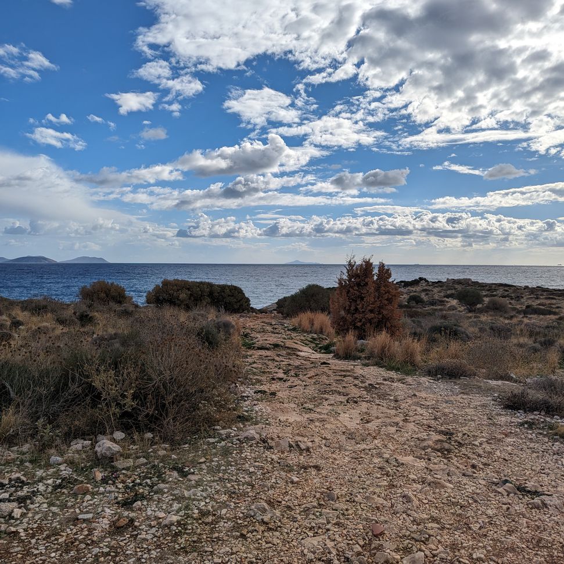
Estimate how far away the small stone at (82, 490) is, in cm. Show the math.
Opposite edges: (73, 489), (91, 488)
True size: about 15.6 cm
Apparent size = sqrt((91 - 73)^2 + (489 - 488)^2) = 18 px
Focal length: about 420 px
Depth = focal length * true size / apparent size = 420 * 15.6 / 18 = 364.0 cm
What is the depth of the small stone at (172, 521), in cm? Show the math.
Opposite edges: (164, 526), (175, 515)
True size: about 12.6 cm
Apparent size = sqrt((175 - 164)^2 + (526 - 515)^2) = 16 px
Depth = focal length * true size / apparent size = 420 * 12.6 / 16 = 330.8 cm
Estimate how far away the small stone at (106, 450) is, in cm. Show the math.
Opposite edges: (94, 450), (122, 450)
True size: about 27.2 cm
Apparent size = 122 - 94 = 28 px
Depth = focal length * true size / apparent size = 420 * 27.2 / 28 = 408.0 cm
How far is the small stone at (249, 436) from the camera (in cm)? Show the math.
Opposite edges: (239, 437), (259, 436)
True size: about 23.2 cm
Apparent size = sqrt((259 - 239)^2 + (437 - 436)^2) = 20 px
Depth = focal length * true size / apparent size = 420 * 23.2 / 20 = 487.2 cm
